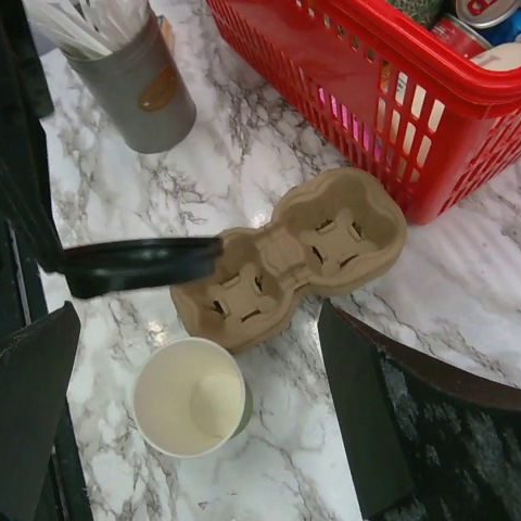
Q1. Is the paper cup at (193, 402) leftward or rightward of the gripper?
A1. Left

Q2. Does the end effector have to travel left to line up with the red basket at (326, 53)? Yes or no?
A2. No

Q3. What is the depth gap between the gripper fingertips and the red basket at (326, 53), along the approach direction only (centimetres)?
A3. 26.1 cm

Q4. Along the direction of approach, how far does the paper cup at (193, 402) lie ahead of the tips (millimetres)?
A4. 86 mm

